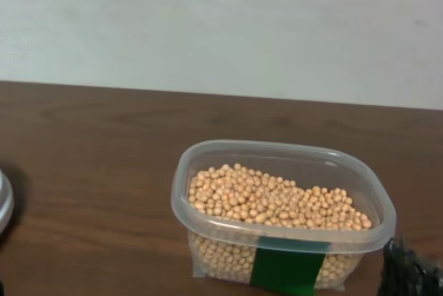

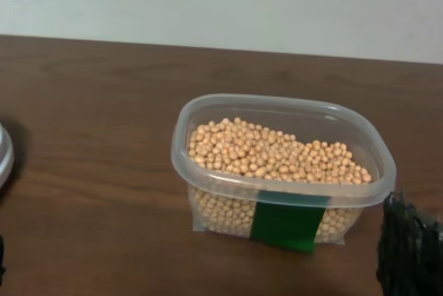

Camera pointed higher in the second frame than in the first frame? no
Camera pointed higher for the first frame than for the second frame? yes
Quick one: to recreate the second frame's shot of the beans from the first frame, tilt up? no
